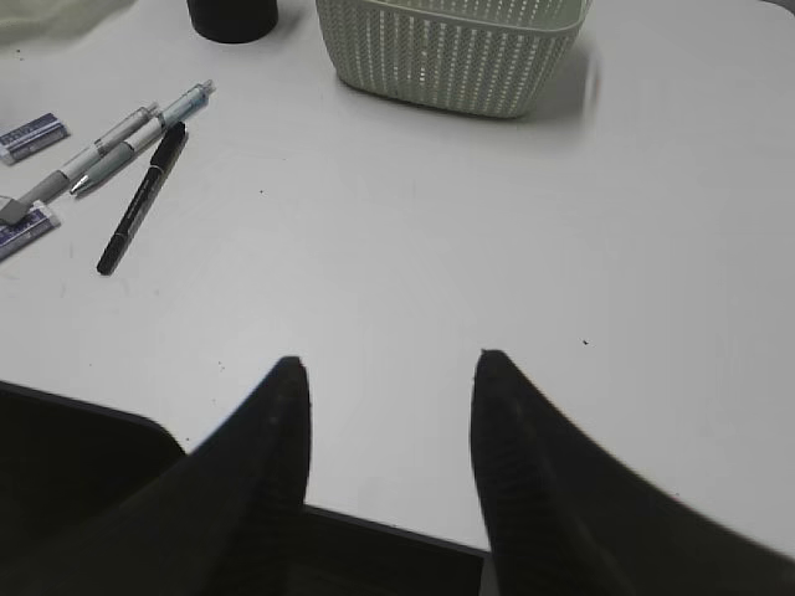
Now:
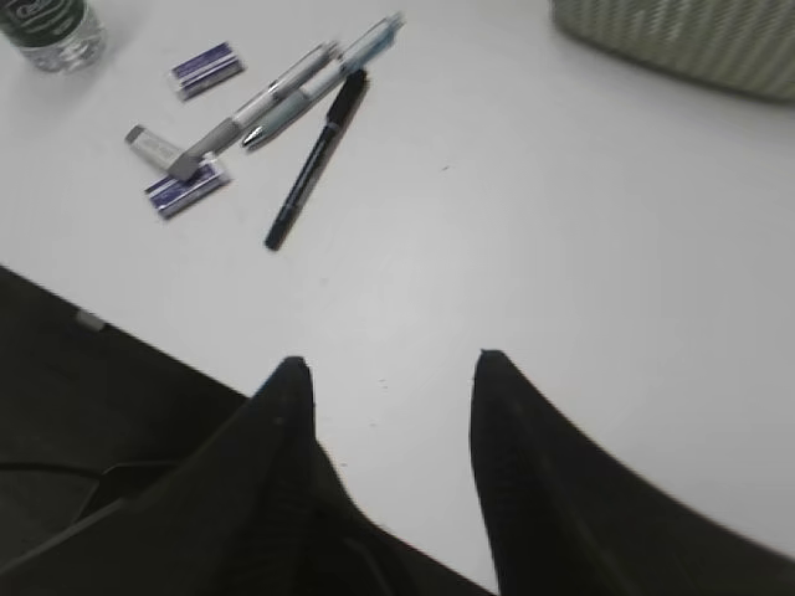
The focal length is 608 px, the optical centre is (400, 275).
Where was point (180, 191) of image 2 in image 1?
[10, 235]
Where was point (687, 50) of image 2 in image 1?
[436, 87]
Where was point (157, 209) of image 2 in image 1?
out of view
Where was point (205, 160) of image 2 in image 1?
[34, 207]
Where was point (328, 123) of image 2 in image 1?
[152, 166]
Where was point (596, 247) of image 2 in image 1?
[393, 233]
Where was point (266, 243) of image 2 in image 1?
[98, 269]
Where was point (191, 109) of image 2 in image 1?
[19, 170]
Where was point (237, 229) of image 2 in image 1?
[70, 260]
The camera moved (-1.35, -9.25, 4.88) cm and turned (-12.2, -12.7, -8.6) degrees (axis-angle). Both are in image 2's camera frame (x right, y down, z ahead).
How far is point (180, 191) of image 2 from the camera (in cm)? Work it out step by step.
In image 1: (10, 235)
Lens distortion: small
With the camera's turn undone = (10, 235) rotated by (12.2, 12.7, 8.6) degrees = (185, 67)
Shift in y = 67 − 191 = -124 px
Pixels from centre = 67 − 275 = -208 px
Depth = (focal length × move down − pixels from centre × move ahead) ÷ shift = (608 × (-9.25) − (-208) × 4.88) ÷ (-124) = (-5624 − (-1015.04)) ÷ (-124) = -4608.96 ÷ (-124) = 37.2 cm
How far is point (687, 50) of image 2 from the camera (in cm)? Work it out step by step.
In image 1: (436, 87)
Lens distortion: small
With the camera's turn undone = (436, 87) rotated by (12.2, 12.7, 8.6) degrees = (629, -61)
Shift in y = -61 − 50 = -111 px
Pixels from centre = -61 − 275 = -336 px
Depth = (focal length × move down − pixels from centre × move ahead) ÷ shift = (608 × (-9.25) − (-336) × 4.88) ÷ (-111) = (-5624 − (-1639.68)) ÷ (-111) = -3984.32 ÷ (-111) = 35.9 cm
